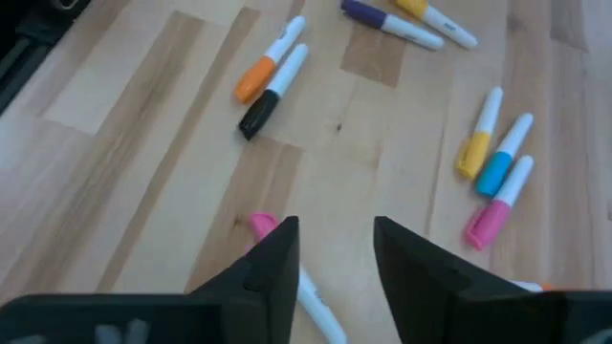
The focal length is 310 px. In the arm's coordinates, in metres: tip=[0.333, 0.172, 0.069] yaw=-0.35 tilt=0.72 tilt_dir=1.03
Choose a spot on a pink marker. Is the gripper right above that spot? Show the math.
Pink marker: pixel (264, 223)
Where the gripper would land: (302, 250)
Error right in the picture: about -0.024 m
Error up in the picture: about 0.015 m
Picture right, in the arm's axes = (cos(yaw), sin(yaw)) = (cos(-0.35), sin(-0.35)) = (0.939, -0.343)
Picture up, in the arm's axes = (-sin(yaw), cos(yaw)) = (0.343, 0.939)
Move = error right * picture right + error up * picture up = -0.024 * (0.939, -0.343) + 0.015 * (0.343, 0.939) = (-0.017, 0.022) m
New position = tip + move = (0.333, 0.172) + (-0.017, 0.022) = (0.316, 0.194) m
Distance to move = sqrt((-0.017)^2 + 0.022^2) = 0.028 m
Lined up (within 0.02 m)? 0.028 >= 0.02, so no
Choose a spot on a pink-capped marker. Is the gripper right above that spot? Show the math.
Pink-capped marker: pixel (490, 218)
Where the gripper would land: (302, 250)
Error right in the picture: about 0.124 m
Error up in the picture: about 0.022 m
Picture right, in the arm's axes = (cos(yaw), sin(yaw)) = (cos(-0.35), sin(-0.35)) = (0.939, -0.343)
Picture up, in the arm's axes = (-sin(yaw), cos(yaw)) = (0.343, 0.939)
Move = error right * picture right + error up * picture up = 0.124 * (0.939, -0.343) + 0.022 * (0.343, 0.939) = (0.124, -0.022) m
New position = tip + move = (0.333, 0.172) + (0.124, -0.022) = (0.457, 0.150) m
Distance to move = sqrt(0.124^2 + (-0.022)^2) = 0.126 m
Lined up (within 0.02 m)? 0.126 >= 0.02, so no
